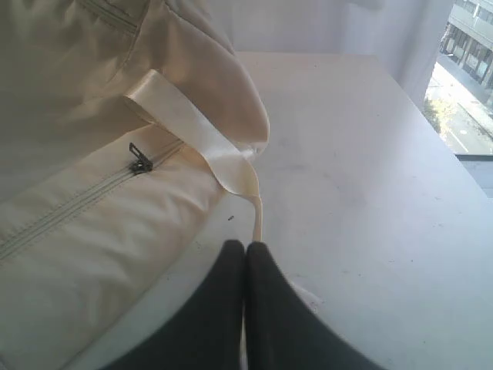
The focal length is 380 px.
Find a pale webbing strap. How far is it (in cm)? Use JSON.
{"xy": [156, 95], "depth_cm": 32.3}
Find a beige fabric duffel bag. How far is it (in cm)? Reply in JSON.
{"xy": [134, 119], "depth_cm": 33.6}
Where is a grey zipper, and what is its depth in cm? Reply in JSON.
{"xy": [93, 194], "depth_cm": 26.3}
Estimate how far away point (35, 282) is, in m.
0.215
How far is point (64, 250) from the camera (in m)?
0.232
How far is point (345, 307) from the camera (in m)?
0.272
